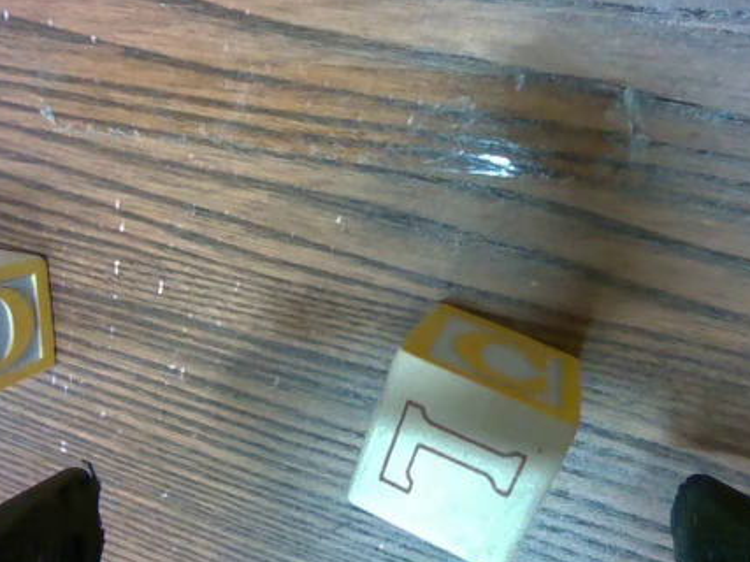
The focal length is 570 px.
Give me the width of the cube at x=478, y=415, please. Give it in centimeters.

2.9 cm

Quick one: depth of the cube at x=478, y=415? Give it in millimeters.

87 mm

